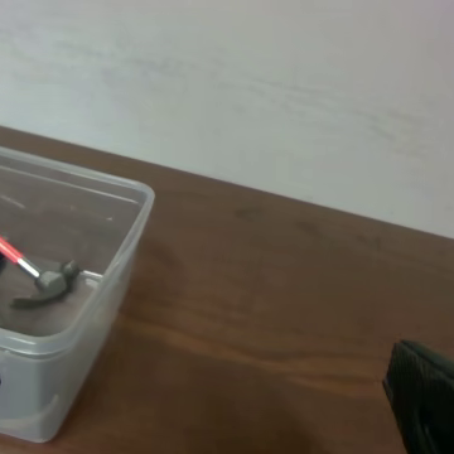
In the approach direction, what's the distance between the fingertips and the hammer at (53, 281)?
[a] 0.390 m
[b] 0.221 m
[b]
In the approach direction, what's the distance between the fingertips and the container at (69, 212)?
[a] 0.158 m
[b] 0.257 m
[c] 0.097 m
[b]
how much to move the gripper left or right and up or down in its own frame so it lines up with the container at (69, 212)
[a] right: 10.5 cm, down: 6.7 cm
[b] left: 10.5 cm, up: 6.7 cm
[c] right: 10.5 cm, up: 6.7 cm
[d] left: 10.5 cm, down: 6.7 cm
[d]
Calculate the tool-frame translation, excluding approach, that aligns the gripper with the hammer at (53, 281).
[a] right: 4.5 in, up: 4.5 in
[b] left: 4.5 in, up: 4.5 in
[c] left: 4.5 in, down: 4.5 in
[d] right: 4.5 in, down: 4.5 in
[c]
